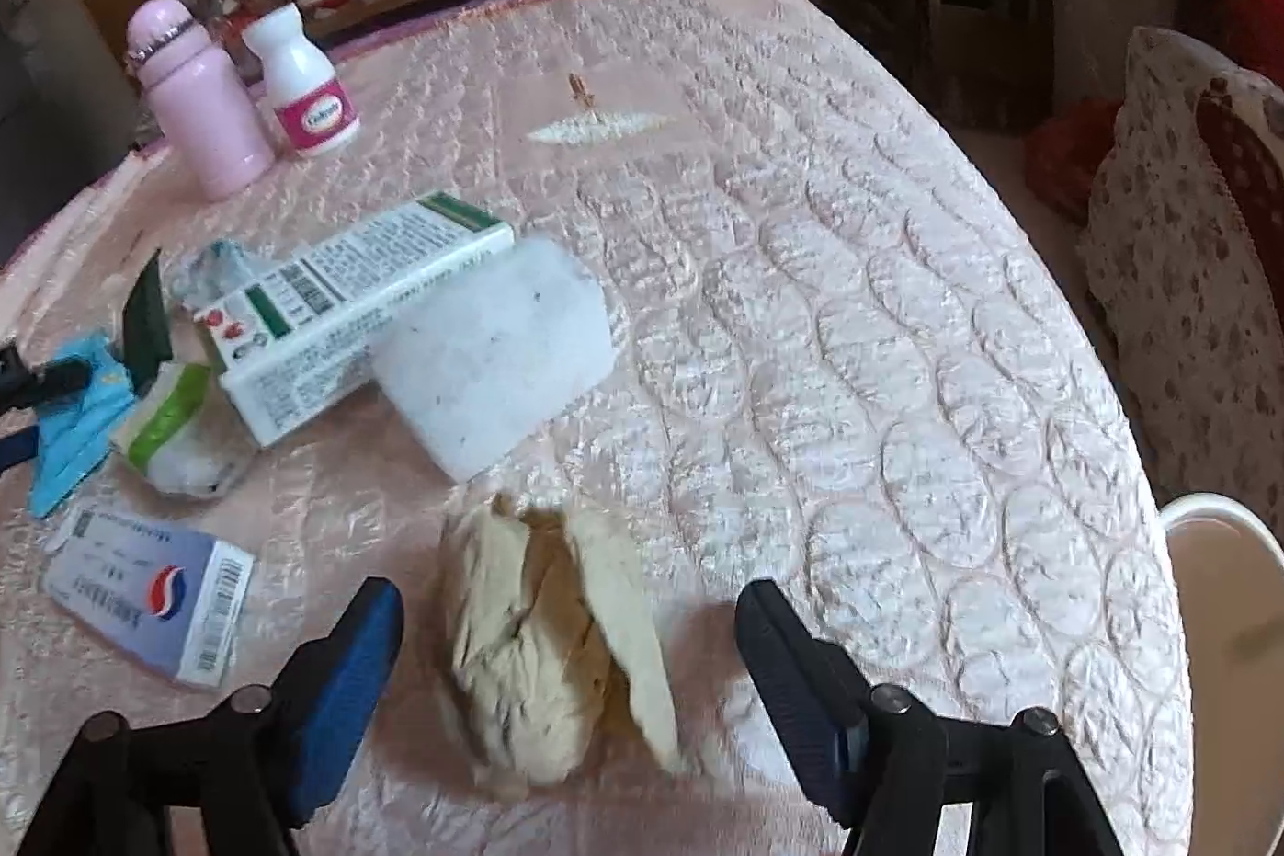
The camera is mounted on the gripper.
[request] Which of the crumpled green packet @ (177, 420) or the white bottle @ (306, 81) could the wrist camera touch with a longer straight move?
[reply] The white bottle.
[request] Advising a photographer using on-camera flash on two matching objects: which risks being overexposed, the blue wrapper @ (77, 439) or the white block @ (500, 356)?
[reply] The white block.
[request] If the arm slides the crumpled green packet @ (177, 420) to the right in the image, does that move it toward or away from the white block @ (500, 356)?
[reply] Toward.
[request] Pushing the blue-white packet @ (150, 596) away from the white block @ (500, 356): left or right, camera view?
[reply] Left.
[request] For a loop over y counting up from 0 in top-left-origin pixel coordinates, which is reached first, the white bottle @ (306, 81) or the crumpled green packet @ (177, 420)?
[reply] The white bottle.
[request] Which half of the picture would contain the green-and-white box @ (353, 310), right or left, after a flip that keeps the top and bottom edges where they are?
[reply] Right.
